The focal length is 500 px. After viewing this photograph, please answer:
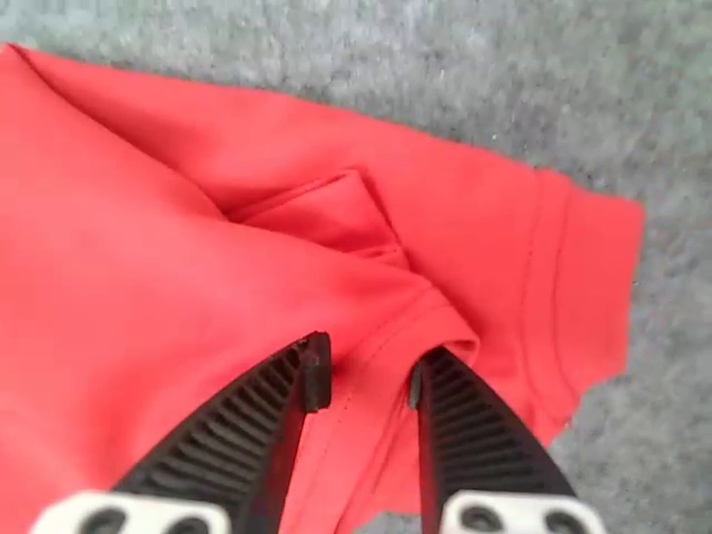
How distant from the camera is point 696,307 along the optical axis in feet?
0.532

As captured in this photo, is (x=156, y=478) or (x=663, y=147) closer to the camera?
(x=156, y=478)

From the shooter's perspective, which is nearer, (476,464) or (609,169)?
(476,464)

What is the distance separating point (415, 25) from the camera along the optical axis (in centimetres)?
14.1

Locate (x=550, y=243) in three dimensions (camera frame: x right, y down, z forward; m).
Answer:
(0.050, -0.007, 0.136)

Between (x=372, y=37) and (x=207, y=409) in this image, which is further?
(x=372, y=37)

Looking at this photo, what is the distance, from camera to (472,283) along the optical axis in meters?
0.134

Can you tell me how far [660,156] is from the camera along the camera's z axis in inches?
5.87

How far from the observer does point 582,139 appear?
149 millimetres

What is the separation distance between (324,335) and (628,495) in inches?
5.29

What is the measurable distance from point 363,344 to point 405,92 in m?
0.074

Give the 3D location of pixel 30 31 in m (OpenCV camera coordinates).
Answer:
(-0.098, -0.069, 0.145)

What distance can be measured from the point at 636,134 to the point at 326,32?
95 mm

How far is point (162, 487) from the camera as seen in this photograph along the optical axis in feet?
0.261

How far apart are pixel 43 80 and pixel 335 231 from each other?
89mm

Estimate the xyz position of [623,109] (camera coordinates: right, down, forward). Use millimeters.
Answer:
(74, -46, 146)

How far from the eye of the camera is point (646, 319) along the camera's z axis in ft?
0.538

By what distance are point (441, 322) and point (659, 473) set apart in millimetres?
117

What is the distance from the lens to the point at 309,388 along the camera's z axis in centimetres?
12.1

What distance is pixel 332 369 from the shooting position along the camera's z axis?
5.35 inches

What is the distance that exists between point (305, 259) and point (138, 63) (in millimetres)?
76
